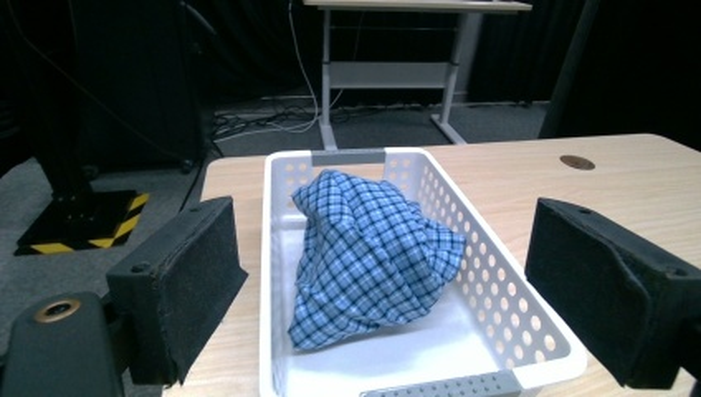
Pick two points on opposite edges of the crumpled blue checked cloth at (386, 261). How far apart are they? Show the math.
True size: about 13.0 cm
Edge pixels: (300, 260), (460, 263)
Size in pixels = sqrt((460 - 300)^2 + (263 - 260)^2) = 160 px
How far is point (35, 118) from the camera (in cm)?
112.0
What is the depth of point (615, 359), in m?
0.070
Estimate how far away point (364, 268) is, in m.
0.244
